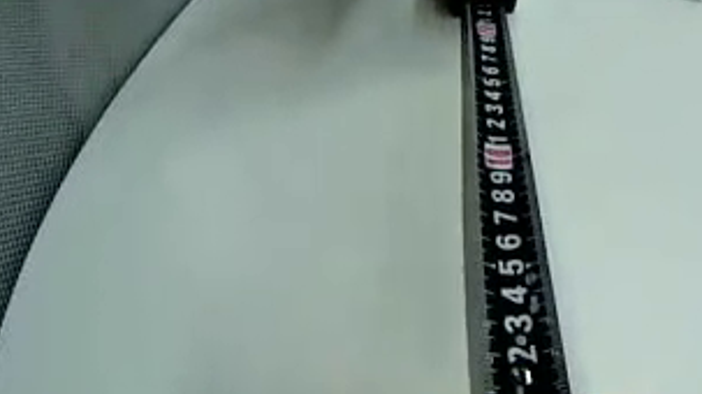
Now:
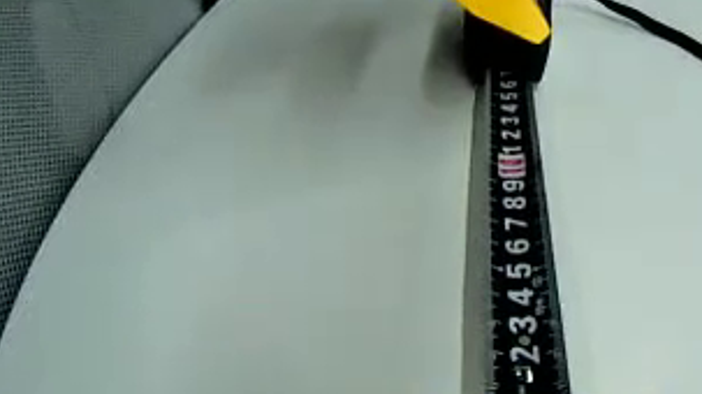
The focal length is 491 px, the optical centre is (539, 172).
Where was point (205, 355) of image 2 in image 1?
[217, 251]
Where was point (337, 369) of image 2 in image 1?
[341, 243]
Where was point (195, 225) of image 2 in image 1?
[207, 150]
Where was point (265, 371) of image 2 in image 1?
[274, 255]
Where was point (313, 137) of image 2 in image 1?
[312, 70]
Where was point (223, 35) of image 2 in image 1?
[217, 8]
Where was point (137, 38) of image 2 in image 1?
[139, 13]
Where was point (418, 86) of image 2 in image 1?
[404, 23]
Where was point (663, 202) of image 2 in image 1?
[630, 95]
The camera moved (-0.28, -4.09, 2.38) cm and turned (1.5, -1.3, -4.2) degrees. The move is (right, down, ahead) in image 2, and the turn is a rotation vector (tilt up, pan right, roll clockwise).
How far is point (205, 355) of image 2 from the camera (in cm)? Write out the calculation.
Match in image 1: (217, 251)
Lens distortion: too large to triangulate
Depth ≈ 14.0 cm
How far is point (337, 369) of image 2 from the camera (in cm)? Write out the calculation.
Match in image 1: (341, 243)
Lens distortion: too large to triangulate
Depth ≈ 14.6 cm
